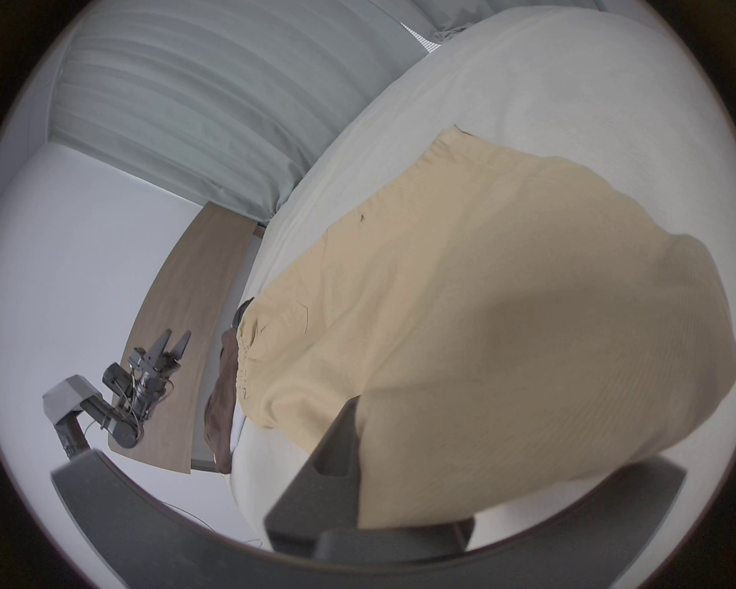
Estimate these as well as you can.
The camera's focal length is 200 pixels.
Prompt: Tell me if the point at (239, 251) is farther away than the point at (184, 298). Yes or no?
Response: Yes.

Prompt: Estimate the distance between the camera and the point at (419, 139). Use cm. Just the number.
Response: 23.4

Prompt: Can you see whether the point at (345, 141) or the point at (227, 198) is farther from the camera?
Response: point at (227, 198)

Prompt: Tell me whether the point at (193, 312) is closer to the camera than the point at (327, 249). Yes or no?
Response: No.

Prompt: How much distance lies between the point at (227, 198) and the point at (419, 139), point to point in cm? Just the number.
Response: 137.7

